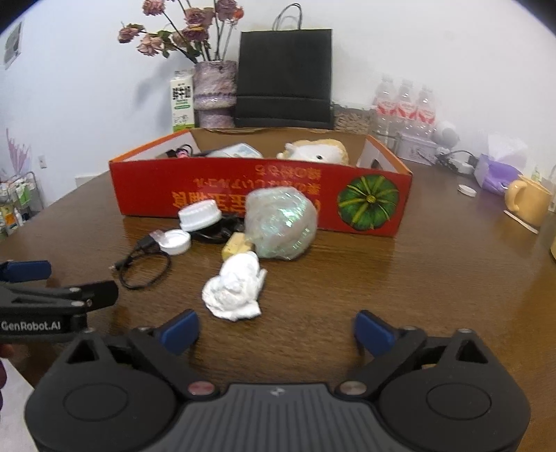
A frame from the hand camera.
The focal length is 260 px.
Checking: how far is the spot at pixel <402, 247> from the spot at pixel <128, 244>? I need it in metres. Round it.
0.29
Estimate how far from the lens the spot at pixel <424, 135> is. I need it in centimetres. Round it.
61
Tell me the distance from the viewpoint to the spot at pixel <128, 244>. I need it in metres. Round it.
0.24
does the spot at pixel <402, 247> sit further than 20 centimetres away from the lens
Yes.
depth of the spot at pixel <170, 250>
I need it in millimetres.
221
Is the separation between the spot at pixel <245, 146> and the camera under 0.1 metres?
No.
